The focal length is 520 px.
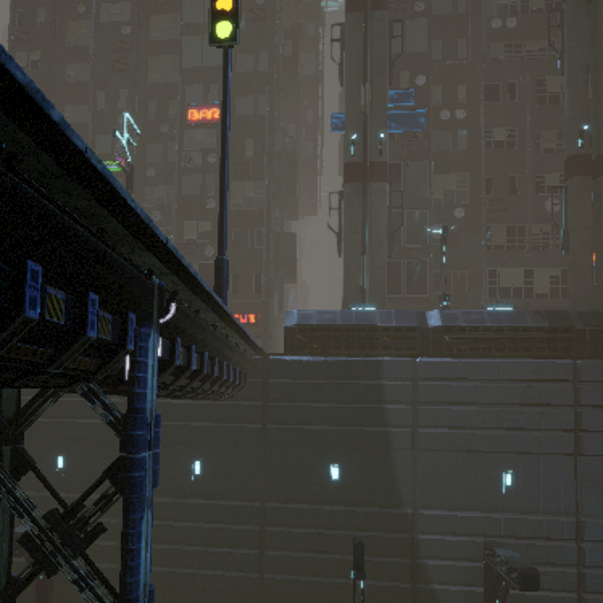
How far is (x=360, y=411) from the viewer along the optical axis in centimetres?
2067

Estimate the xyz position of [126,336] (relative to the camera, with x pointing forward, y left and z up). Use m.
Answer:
(7.20, 2.54, -0.52)

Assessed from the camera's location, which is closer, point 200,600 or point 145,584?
point 145,584

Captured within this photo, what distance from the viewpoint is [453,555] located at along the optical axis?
1947cm

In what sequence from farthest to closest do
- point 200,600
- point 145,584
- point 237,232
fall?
1. point 237,232
2. point 200,600
3. point 145,584

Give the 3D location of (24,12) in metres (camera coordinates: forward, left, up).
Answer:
(36.25, 19.01, 19.41)

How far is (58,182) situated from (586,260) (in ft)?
86.0

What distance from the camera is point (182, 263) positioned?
7853 millimetres

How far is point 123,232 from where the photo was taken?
6.71m

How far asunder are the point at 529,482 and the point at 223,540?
40.2ft

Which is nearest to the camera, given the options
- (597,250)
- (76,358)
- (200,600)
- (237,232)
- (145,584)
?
(76,358)

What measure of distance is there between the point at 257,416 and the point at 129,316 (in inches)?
558

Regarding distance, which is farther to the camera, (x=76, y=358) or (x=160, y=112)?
(x=160, y=112)

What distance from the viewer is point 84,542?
764cm

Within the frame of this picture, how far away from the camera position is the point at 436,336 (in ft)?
71.5

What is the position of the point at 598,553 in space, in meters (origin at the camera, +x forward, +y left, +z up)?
(19.43, -11.03, -9.54)

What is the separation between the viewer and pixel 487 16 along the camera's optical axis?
3665 cm

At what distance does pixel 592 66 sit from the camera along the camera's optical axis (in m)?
28.6

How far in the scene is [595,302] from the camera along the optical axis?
86.8 feet

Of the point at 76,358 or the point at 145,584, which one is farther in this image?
the point at 145,584

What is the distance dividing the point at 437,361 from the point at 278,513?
881cm

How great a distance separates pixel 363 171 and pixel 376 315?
899cm

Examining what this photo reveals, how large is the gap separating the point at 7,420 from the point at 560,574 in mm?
20250
